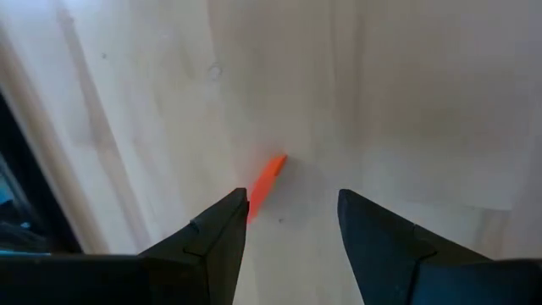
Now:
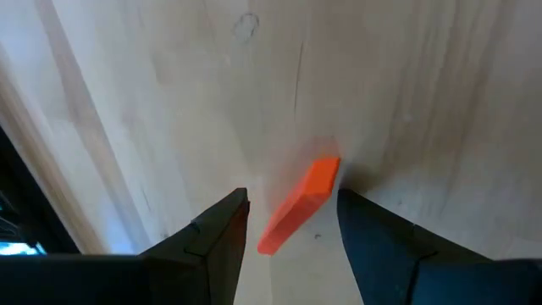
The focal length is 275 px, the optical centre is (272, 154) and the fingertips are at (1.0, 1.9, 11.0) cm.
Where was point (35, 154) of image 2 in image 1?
[61, 178]
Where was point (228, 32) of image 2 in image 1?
[203, 75]
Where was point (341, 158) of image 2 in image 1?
[287, 155]
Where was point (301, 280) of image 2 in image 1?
[273, 263]
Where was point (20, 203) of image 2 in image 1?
[44, 217]
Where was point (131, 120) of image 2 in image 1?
[140, 141]
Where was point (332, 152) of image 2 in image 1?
[281, 152]
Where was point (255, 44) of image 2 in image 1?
[221, 82]
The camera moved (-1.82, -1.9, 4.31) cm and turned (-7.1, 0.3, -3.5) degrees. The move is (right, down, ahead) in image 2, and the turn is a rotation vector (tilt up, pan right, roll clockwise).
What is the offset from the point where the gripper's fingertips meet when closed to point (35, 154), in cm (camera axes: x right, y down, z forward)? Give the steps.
Same point in image 1: (61, 178)
Lens distortion: small
Without the rotation = (61, 178) rotated by (7.1, -0.3, 3.5) degrees = (59, 131)
Shift in x = 59 - 35 = 24 px
Pixels from centre = 59 - 272 = -213 px
Depth = (focal length × move right - pixels from centre × move ahead) / shift = (275 × (-1.82) - (-213) × 4.31) / 24 = (-500.5 - (-918.03)) / 24 = 417.53 / 24 = 17.4 cm
Right of the camera ≈ -15.3 cm
Down from the camera ≈ 0.0 cm
From the fingertips = (right, down, depth) - fingertips = (-15.3, 0.0, 17.4) - (1.0, 1.9, 11.0) = (-16.3, -1.9, 6.4) cm
Between the fingers? no
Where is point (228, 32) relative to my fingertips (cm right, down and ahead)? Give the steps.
Same point in image 1: (203, 75)
Lens distortion: small
Without the rotation = (203, 75) rotated by (7.1, -0.3, 3.5) degrees = (205, 32)
Shift in x = 205 - 228 = -23 px
Pixels from centre = 205 - 272 = -67 px
Depth = (focal length × move right - pixels from centre × move ahead) / shift = (275 × (-1.82) - (-67) × 4.31) / (-23) = (-500.5 - (-288.77)) / (-23) = -211.73 / (-23) = 9.2 cm
Right of the camera = (x - centre x) × depth / focal length = (228 - 272) × 9.2 / 275 = -1.5 cm
Down from the camera = (y - centre y) × depth / focal length = (32 - 154) × 9.2 / 275 = -4.1 cm
From the fingertips = (right, down, depth) - fingertips = (-1.5, -4.1, 9.2) - (1.0, 1.9, 11.0) = (-2.5, -6.0, -1.8) cm
Between the fingers? no
